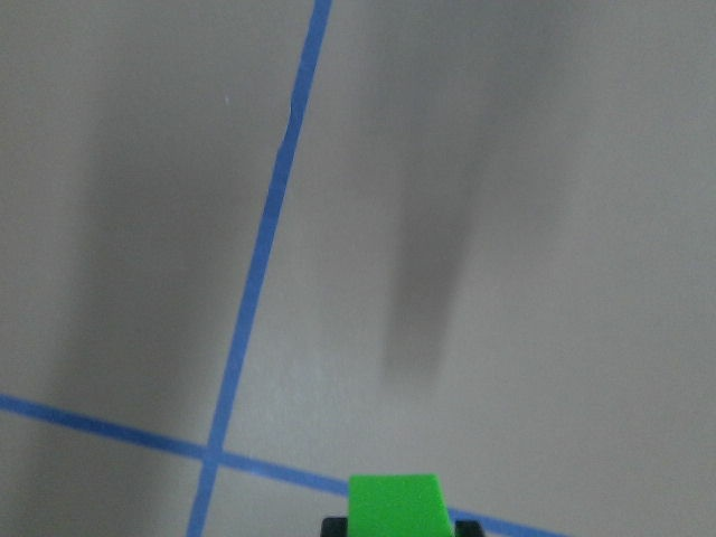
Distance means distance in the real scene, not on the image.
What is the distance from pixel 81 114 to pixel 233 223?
0.368ft

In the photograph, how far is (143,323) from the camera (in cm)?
31.5

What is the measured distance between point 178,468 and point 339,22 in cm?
28.7

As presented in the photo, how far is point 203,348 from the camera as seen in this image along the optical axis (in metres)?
0.315

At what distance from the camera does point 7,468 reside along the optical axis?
12.56 inches

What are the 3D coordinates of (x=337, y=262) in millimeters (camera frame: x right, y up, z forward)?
(-13, 3, 311)

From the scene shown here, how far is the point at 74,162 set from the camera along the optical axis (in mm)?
312

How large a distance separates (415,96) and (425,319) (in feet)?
0.434

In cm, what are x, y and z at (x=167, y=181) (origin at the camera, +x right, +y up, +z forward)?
(-11.6, 5.2, 31.4)

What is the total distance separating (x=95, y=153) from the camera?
1.024 feet

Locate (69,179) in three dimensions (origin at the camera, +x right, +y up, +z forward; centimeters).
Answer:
(-17.5, 5.3, 31.3)

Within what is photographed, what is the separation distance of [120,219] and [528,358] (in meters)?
0.261

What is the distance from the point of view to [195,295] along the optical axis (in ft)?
1.032

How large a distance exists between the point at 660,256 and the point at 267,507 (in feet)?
0.930

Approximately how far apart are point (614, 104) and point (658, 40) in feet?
0.154

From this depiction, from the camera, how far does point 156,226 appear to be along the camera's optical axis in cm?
31.5

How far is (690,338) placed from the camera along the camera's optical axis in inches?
12.27

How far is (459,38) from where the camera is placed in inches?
11.97
